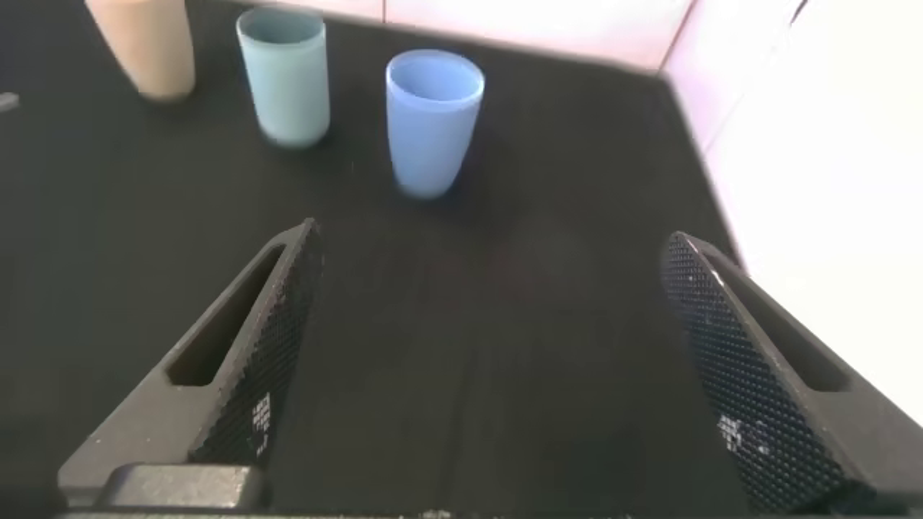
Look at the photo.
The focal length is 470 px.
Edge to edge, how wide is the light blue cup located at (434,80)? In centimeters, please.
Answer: 6.8
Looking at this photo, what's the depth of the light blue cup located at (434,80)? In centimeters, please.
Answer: 40.3
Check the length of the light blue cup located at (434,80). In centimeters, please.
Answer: 12.2
